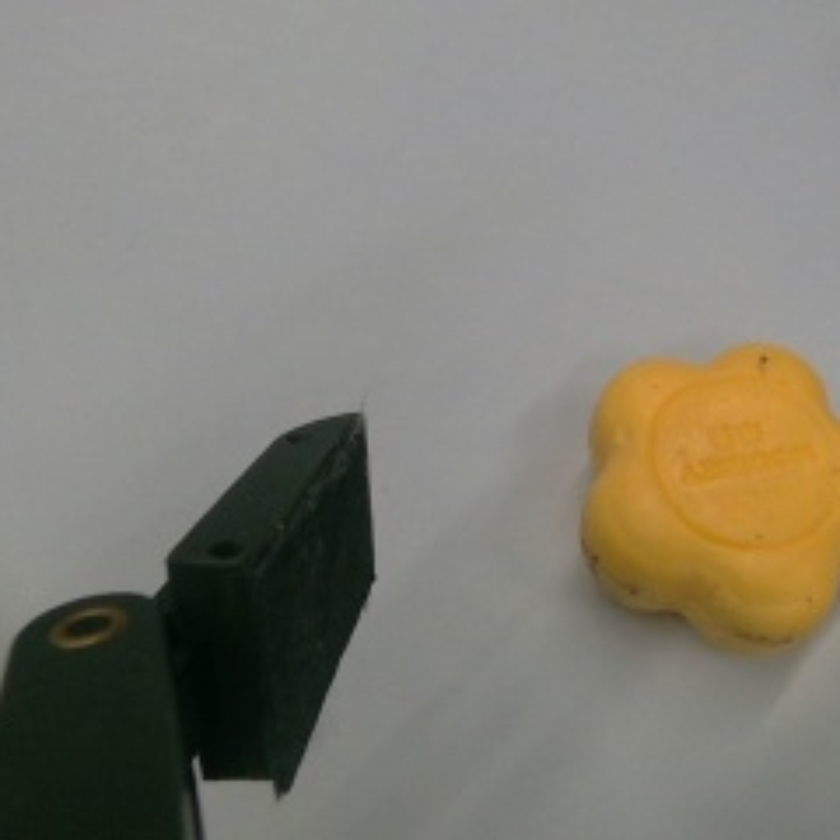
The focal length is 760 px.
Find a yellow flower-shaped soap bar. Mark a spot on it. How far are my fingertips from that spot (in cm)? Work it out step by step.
Where the fingertips would meet: at (597, 470), depth ≈ 11.4 cm
Yellow flower-shaped soap bar: at (726, 446), depth ≈ 15.1 cm
Ahead = object depth − fingertip depth = 15.1 − 11.4 = 3.7 cm
Right of the fingertips ≈ 2.9 cm
Down from the fingertips ≈ -0.2 cm
Distance = √(ahead² + right² + down²) = √(3.7² + 2.9² + (-0.2)²) = 4.7 cm
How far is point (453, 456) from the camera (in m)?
0.188
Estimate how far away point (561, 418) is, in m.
0.193
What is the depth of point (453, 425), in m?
0.192
